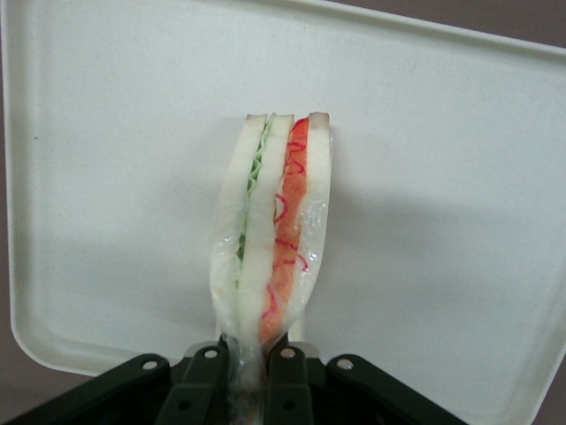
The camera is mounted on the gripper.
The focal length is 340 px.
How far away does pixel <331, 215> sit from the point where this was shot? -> roughly 22.2 cm
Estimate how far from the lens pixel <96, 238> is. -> roughly 23.3 cm
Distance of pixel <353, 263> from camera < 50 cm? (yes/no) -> yes
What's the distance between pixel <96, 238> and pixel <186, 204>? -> roughly 6.8 cm
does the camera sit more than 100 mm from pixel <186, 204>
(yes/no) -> yes
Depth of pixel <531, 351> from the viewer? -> roughly 24.2 cm
